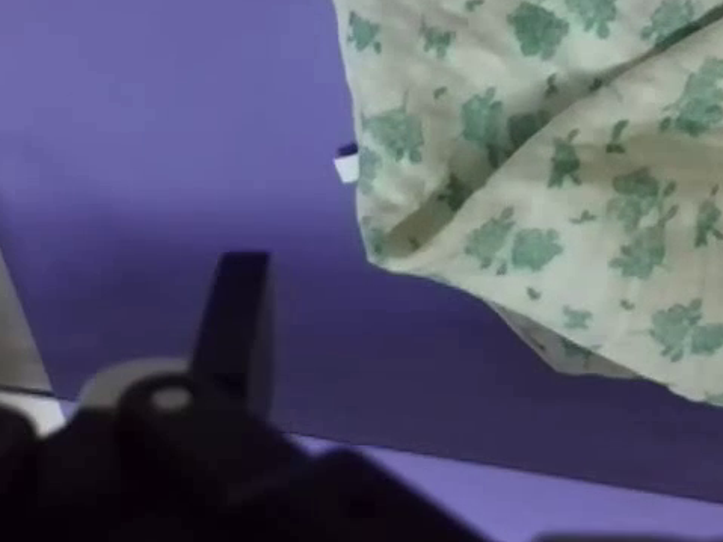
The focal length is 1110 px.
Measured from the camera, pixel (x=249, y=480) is 9.9 cm away.
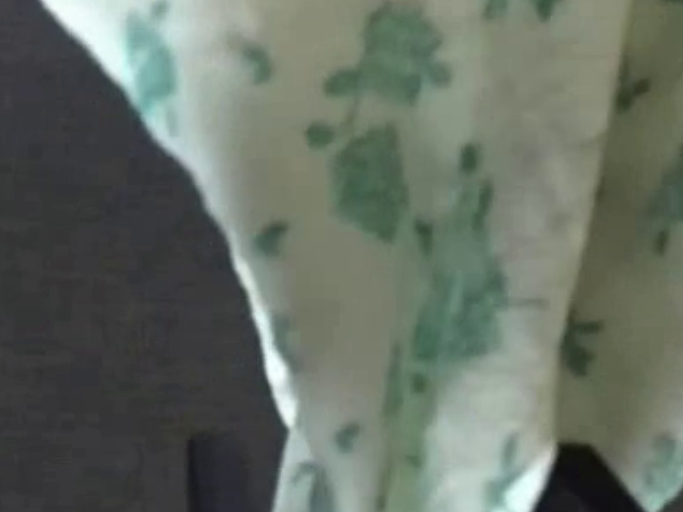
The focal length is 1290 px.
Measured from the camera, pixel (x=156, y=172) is 58.7 cm away.
